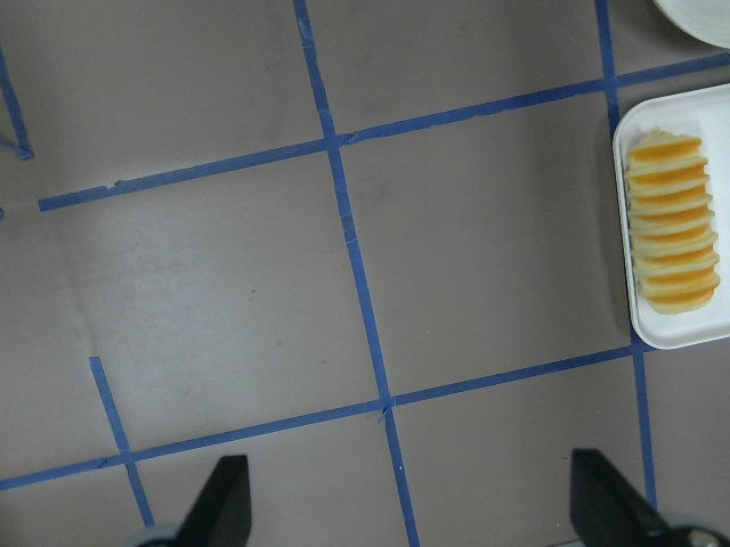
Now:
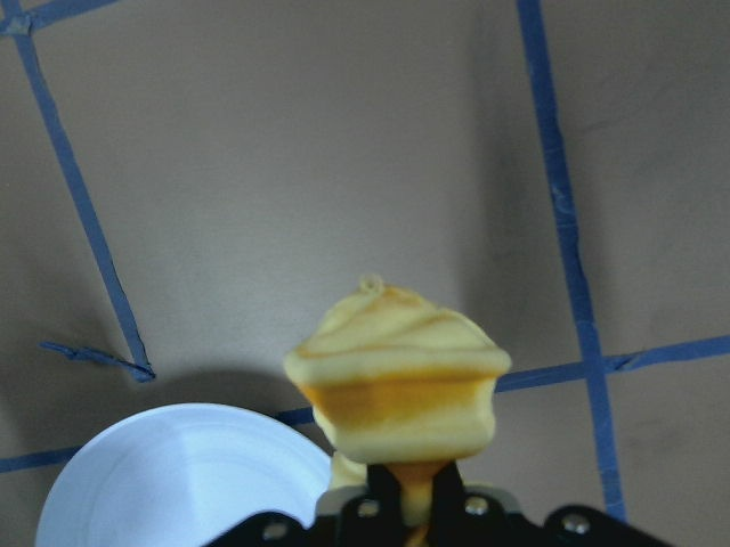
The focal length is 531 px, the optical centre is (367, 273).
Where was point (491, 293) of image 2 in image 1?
[266, 91]
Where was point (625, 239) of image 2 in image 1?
[343, 56]
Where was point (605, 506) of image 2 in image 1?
[345, 242]
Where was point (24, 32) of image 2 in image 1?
out of view
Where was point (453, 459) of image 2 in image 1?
on the gripper
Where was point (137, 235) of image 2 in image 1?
[25, 46]
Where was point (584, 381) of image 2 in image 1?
[326, 152]
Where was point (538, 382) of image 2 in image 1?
[299, 153]
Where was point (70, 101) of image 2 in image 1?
out of view
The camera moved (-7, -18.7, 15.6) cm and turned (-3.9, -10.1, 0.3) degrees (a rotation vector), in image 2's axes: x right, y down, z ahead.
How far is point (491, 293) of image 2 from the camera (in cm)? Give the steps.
In image 1: (266, 91)
Lens distortion: small
Without the rotation = (266, 91) rotated by (3.9, 10.1, -0.3) degrees = (358, 54)
Parallax in y = 54 - 293 = -239 px
Pixels from centre = 54 - 273 = -219 px
Depth = (focal length * move down - pixels from centre * move ahead) / parallax = (531 * (-18.7) - (-219) * 15.6) / (-239) = (-9929.7 - (-3416.4)) / (-239) = -6513.3 / (-239) = 27.3 cm
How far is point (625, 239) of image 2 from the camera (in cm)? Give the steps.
In image 1: (343, 56)
Lens distortion: small
Without the rotation = (343, 56) rotated by (3.9, 10.1, -0.3) degrees = (436, 11)
Parallax in y = 11 - 239 = -228 px
Pixels from centre = 11 - 273 = -262 px
Depth = (focal length * move down - pixels from centre * move ahead) / parallax = (531 * (-18.7) - (-262) * 15.6) / (-228) = (-9929.7 - (-4087.2)) / (-228) = -5842.5 / (-228) = 25.6 cm
